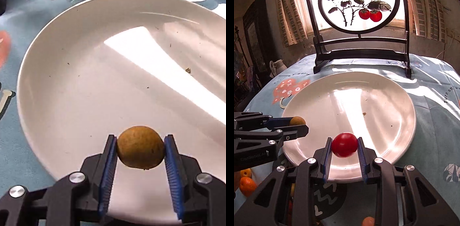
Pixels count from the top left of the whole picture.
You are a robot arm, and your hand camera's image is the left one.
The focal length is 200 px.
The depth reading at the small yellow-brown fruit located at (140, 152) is 10.6 centimeters.
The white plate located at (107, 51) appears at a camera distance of 21.3 centimeters.
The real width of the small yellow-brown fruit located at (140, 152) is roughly 2.8 centimeters.
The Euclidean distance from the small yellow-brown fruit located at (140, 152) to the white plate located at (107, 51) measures 13.5 centimeters.
